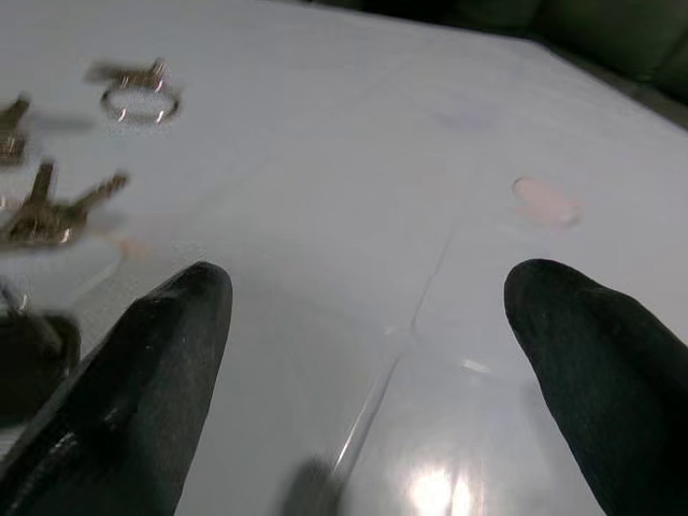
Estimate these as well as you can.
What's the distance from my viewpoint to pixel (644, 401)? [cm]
6.2 cm
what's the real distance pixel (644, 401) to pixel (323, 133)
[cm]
23.4 cm
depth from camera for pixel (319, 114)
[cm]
28.6 cm
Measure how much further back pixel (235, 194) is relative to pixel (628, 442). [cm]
13.9 cm
